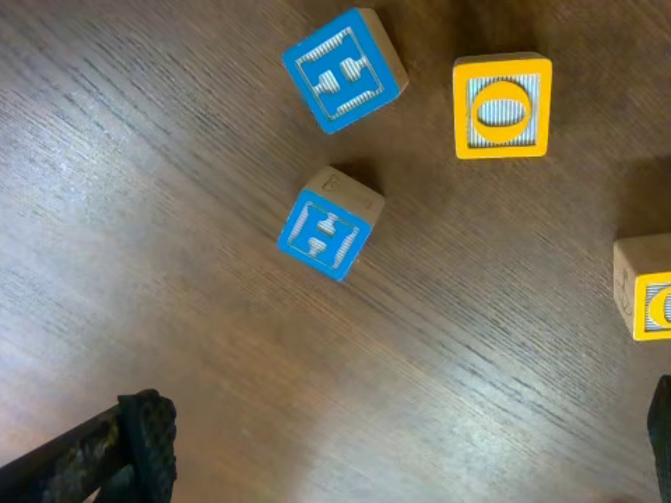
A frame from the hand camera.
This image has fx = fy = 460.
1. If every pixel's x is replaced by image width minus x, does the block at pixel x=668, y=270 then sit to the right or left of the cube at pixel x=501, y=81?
Left
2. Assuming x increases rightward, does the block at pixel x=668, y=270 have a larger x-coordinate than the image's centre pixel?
Yes
